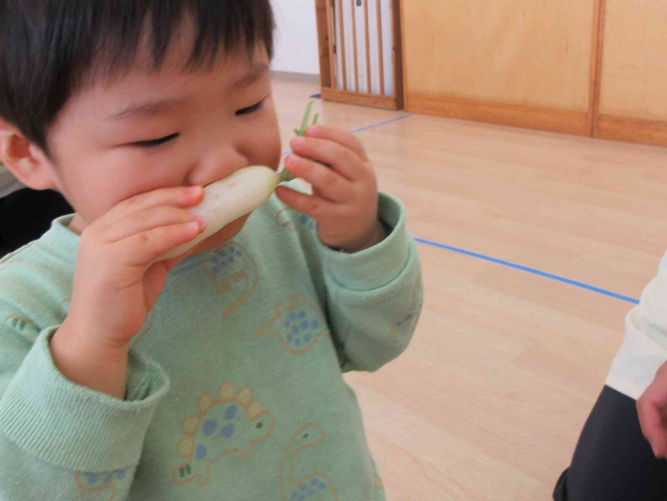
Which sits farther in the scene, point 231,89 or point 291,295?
point 291,295

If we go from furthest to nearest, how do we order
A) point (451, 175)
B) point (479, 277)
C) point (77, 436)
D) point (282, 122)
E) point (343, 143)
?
point (282, 122)
point (451, 175)
point (479, 277)
point (343, 143)
point (77, 436)

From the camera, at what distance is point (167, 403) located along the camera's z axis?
577 mm

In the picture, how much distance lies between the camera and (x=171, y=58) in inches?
18.0

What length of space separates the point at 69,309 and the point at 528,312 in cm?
129

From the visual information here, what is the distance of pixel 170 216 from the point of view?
47cm

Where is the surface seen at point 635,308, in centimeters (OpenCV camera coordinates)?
(44, 8, 94)

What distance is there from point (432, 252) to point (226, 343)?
1.37m

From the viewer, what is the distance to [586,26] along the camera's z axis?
8.78ft

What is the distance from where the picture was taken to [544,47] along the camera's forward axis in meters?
2.84

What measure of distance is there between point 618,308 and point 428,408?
58 centimetres

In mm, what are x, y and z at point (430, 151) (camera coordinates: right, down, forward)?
(422, -429, 2797)

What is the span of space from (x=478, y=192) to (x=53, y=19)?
2.00 meters

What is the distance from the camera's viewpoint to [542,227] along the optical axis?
2.01 metres

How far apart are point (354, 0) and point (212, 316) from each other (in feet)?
11.1

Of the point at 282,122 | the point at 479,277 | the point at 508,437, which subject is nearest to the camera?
the point at 508,437

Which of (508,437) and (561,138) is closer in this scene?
(508,437)

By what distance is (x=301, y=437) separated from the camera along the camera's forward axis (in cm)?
62

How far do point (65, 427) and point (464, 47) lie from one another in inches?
119

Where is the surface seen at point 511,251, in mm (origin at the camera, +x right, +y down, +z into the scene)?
(518, 2, 1886)

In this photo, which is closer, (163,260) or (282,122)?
(163,260)

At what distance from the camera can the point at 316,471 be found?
0.63m

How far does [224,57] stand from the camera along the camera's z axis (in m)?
0.48
